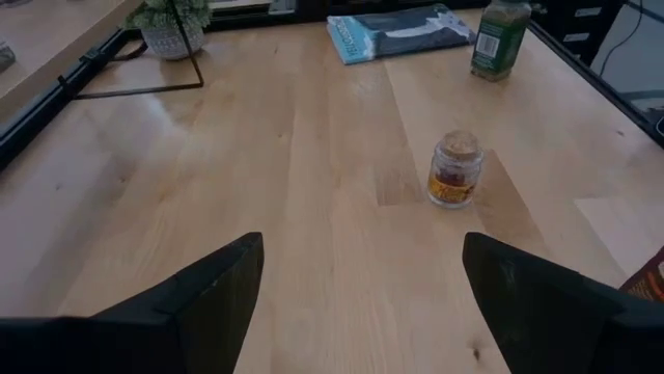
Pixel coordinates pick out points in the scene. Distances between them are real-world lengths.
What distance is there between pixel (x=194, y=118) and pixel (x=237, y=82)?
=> Approximately 9.4 cm.
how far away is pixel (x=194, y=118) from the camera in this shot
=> Approximately 42.6 cm.
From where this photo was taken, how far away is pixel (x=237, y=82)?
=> Approximately 48.3 cm.
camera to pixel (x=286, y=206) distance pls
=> Approximately 30.9 cm.
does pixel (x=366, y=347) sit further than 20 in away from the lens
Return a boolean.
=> False
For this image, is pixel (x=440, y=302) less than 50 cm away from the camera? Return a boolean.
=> True
